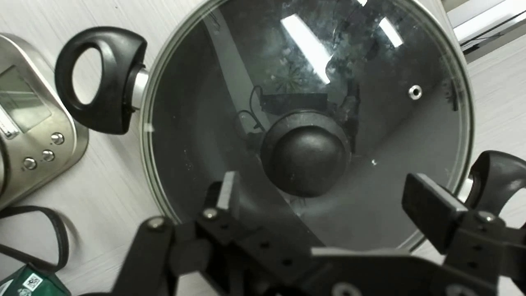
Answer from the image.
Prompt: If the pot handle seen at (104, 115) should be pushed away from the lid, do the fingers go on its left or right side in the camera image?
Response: right

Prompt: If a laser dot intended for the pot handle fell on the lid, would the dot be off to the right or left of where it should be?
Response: right

